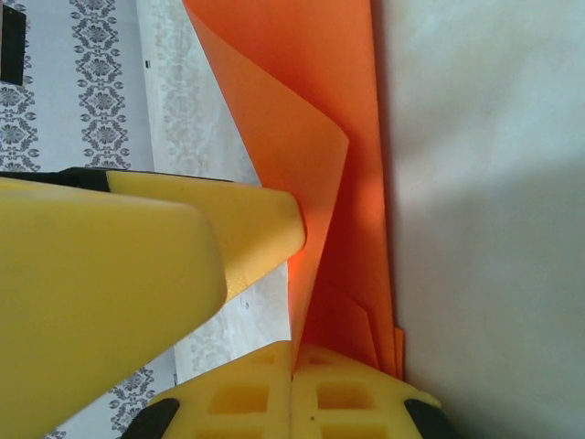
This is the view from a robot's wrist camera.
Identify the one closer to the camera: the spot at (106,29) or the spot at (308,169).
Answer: the spot at (308,169)
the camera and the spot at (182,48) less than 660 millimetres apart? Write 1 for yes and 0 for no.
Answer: 1
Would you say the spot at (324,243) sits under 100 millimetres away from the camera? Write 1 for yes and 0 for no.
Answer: 1
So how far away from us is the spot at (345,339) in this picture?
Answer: approximately 89 millimetres
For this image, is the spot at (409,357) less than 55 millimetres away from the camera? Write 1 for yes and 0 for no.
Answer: 0
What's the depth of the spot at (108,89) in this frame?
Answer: approximately 612 millimetres
